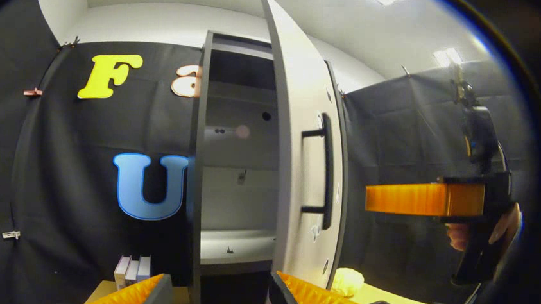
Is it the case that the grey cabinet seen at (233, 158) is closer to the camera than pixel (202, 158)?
no
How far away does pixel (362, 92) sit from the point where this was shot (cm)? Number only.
148.7
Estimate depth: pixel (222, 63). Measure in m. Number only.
0.574
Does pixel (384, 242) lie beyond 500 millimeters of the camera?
yes
